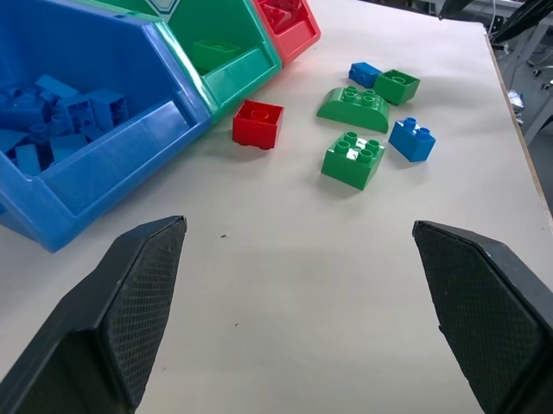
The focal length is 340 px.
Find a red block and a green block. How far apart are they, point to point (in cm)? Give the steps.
Red block: at (257, 120), depth ≈ 24.8 cm
Green block: at (352, 159), depth ≈ 22.6 cm
Offset across the image ≈ 7.1 cm
Depth offset = 24.8 - 22.6 = 2.2 cm
Straight-line distance = √(offset across the image² + depth offset²) = √(7.1² + 2.2²) = 7.4 cm
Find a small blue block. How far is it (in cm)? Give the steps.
Position in the image: (411, 140)
Edges: (394, 126), (429, 153)
Size in the image = √((429 - 394)² + (153 - 126)²) = 44 px
Real size ≈ 3.6 cm
Distance from the camera = focal length · real size / size in the image = 340 · 3.6 / 44 = 27.8 cm
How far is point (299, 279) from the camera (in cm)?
17.3
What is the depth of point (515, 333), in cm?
6.1
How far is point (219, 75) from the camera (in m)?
0.240
